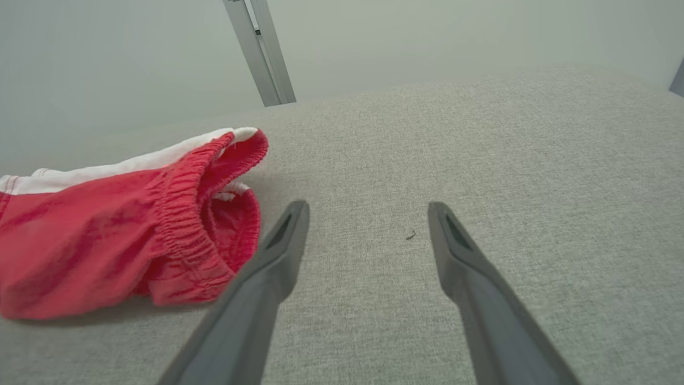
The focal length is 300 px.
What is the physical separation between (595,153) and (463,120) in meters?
0.11

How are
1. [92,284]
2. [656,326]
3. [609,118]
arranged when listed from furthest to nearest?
[609,118] > [92,284] > [656,326]

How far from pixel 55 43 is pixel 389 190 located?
31.31 inches

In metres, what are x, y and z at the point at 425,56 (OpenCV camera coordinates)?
(0.176, -0.287, 0.621)

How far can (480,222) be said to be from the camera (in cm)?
18.5

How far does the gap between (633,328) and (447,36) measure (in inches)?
23.92

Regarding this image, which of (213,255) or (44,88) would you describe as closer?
(213,255)

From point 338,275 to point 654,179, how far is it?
21.5 centimetres

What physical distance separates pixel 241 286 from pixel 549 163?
228 millimetres

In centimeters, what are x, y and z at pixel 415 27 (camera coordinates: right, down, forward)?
(14.7, -32.9, 58.5)

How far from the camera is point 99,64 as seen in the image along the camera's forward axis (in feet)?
2.10

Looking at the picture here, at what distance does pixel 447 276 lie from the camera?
0.276 ft

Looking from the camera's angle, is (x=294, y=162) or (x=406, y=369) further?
(x=294, y=162)

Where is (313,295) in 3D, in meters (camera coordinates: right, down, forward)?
(-0.016, 0.057, 0.170)

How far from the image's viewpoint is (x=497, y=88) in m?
0.32

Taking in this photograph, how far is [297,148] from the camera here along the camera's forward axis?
0.928ft

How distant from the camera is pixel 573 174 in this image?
199 mm

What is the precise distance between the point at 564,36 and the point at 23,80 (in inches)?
46.28

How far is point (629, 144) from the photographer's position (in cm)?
21.3

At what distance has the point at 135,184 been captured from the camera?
0.542 feet

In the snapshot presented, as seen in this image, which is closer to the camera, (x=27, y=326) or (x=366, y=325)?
(x=366, y=325)

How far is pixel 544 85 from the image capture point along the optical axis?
304mm

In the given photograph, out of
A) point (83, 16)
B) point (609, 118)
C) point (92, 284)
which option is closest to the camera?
point (92, 284)
